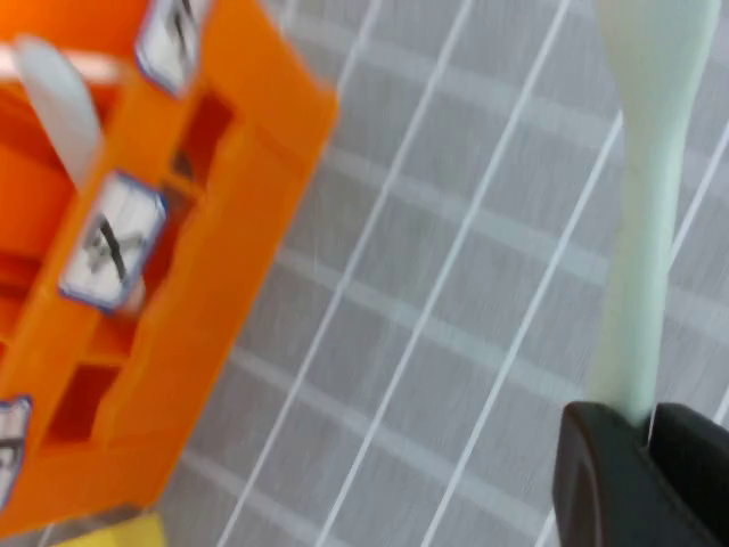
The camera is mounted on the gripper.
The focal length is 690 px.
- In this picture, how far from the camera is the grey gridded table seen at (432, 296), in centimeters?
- Roughly 30.1 cm from the viewpoint.
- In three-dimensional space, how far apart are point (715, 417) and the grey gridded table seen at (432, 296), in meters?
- I'd say 0.119 m.
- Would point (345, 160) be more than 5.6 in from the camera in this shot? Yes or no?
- Yes.
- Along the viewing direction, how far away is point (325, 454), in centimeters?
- I'd estimate 30.6 cm.
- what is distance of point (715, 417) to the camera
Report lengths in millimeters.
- Estimated at 266 mm.
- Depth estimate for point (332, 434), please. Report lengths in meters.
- 0.306 m.
